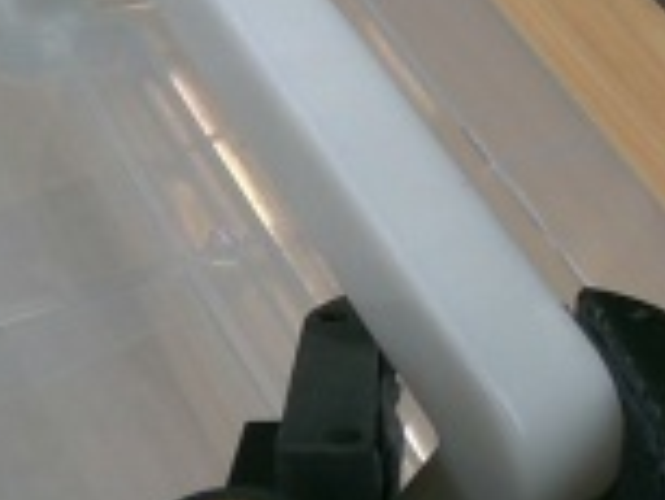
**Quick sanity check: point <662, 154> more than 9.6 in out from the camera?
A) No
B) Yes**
B) Yes

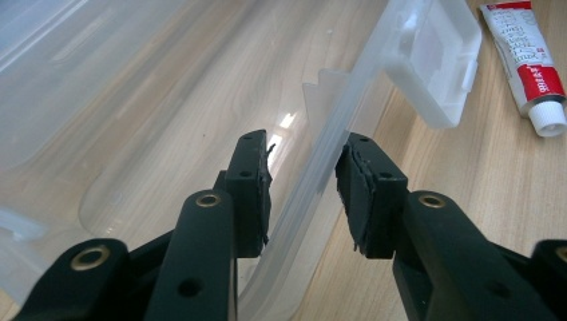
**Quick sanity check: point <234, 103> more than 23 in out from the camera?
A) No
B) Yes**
A) No

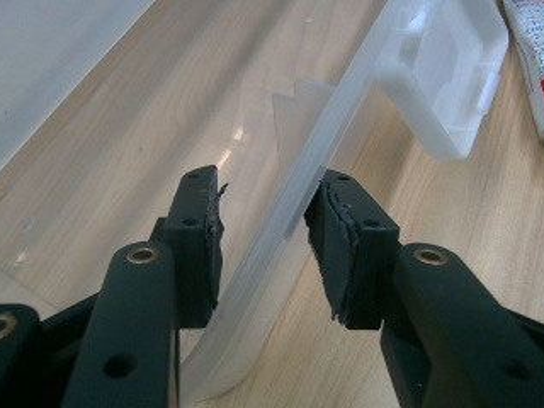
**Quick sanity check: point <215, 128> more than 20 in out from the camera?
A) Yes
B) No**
B) No

